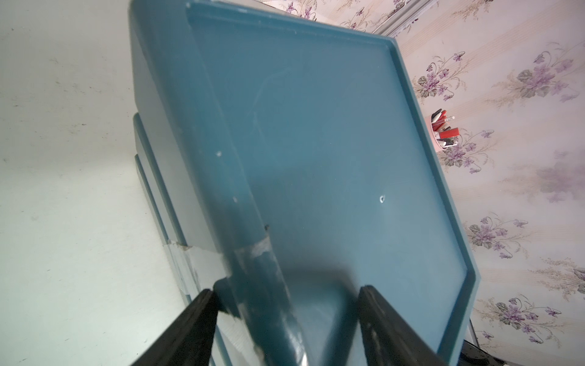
does the spot at pixel [56, 216] sit closer to the lens than the spot at pixel [355, 218] does
(yes/no) -> no
I want the depth gap: how far behind the spot at pixel [306, 197] is the spot at pixel [420, 319]? A rough figure will do. -> 3 centimeters
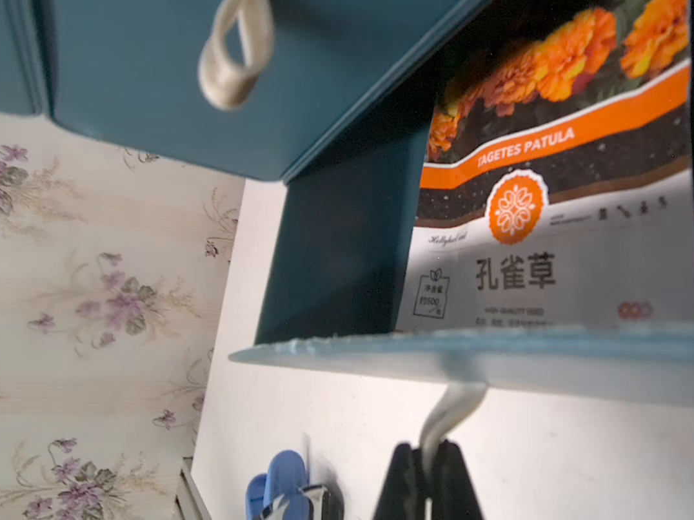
does the spot at pixel [84, 515] sit closer to the lens than the spot at pixel [236, 24] does
(yes/no) -> no
I want the depth gap: how far behind the spot at pixel [605, 496] is the spot at pixel [200, 513]? A rough figure will do. -> 39 centimeters
